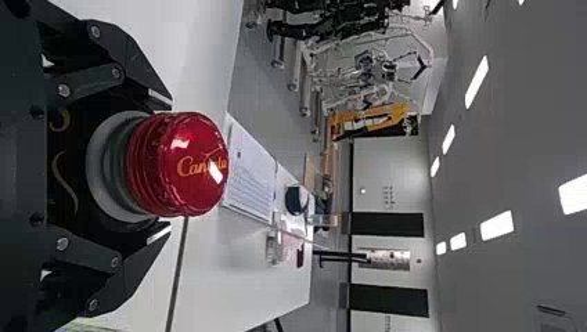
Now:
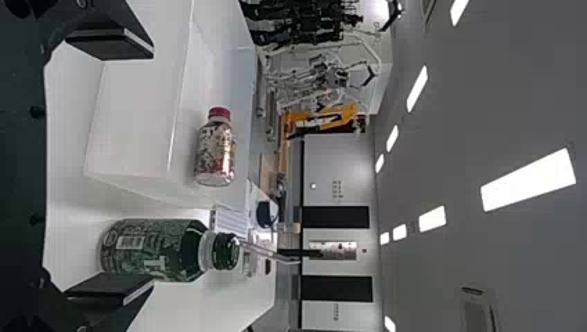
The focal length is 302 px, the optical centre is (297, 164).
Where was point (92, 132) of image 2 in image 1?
out of view
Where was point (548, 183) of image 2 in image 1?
out of view
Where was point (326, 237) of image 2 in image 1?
[376, 245]
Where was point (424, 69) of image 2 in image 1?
[484, 59]
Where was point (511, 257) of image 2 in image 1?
out of view
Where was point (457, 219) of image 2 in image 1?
[528, 225]
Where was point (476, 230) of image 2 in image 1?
[555, 237]
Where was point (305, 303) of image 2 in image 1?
[354, 313]
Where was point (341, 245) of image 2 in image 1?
[392, 254]
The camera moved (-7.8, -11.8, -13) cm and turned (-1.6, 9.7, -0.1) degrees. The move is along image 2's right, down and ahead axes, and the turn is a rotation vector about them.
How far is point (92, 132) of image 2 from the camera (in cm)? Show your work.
Match in image 1: out of view, so can't triangulate
Estimated depth ≈ 29.4 cm
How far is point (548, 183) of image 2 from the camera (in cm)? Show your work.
Match in image 1: out of view, so can't triangulate
Estimated depth ≈ 226.2 cm
